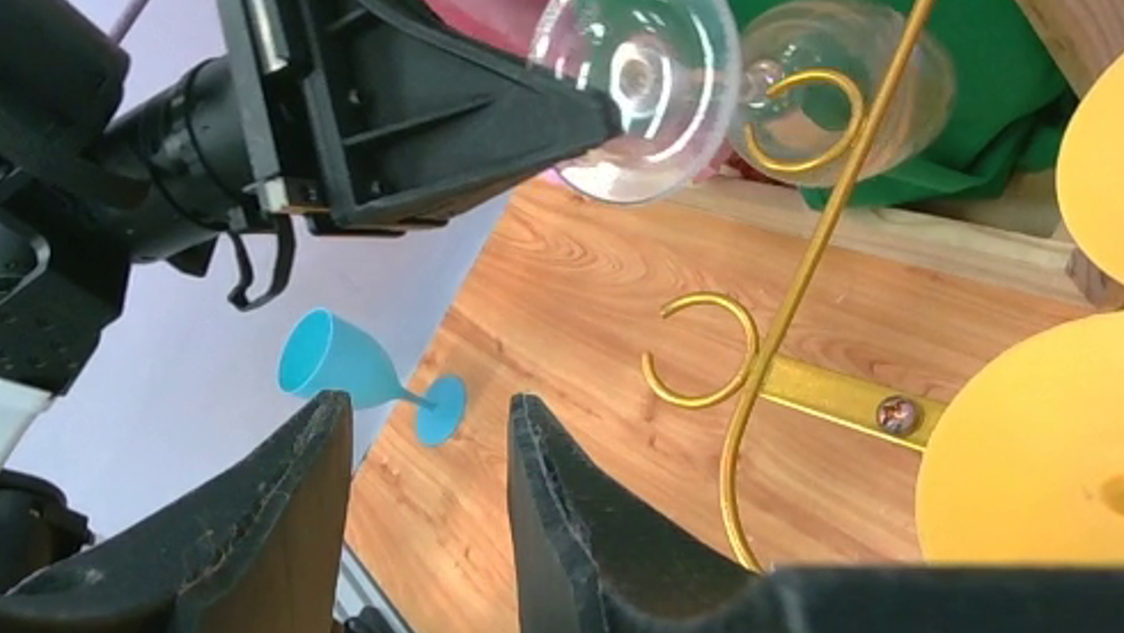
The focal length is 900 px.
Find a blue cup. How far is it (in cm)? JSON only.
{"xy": [331, 352], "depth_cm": 78.2}
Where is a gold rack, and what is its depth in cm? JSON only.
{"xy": [852, 402], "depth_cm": 57.5}
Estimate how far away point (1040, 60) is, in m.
0.46
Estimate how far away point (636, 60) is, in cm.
24.0
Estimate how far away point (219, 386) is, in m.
0.94
